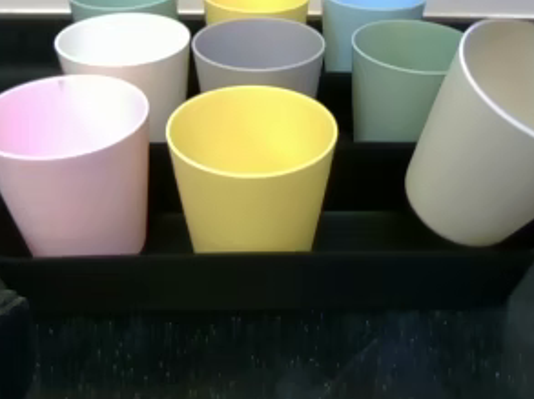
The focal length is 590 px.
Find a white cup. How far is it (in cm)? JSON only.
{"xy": [500, 163], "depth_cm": 23.4}
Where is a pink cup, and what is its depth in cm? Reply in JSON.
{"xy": [59, 130], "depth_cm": 29.5}
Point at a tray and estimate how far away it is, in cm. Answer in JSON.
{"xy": [381, 265], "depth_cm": 26.4}
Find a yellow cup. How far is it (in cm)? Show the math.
Pixel: (248, 132)
Edges: (250, 86), (253, 250)
Apparent span = √((253 − 250)² + (250 − 86)²) = 164 px
Real span ≈ 7.9 cm
Depth = focal length × real span / apparent span = 590 × 7.9 / 164 = 28.4 cm
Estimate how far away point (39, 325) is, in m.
0.275
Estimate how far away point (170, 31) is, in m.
0.353
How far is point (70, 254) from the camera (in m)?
0.280
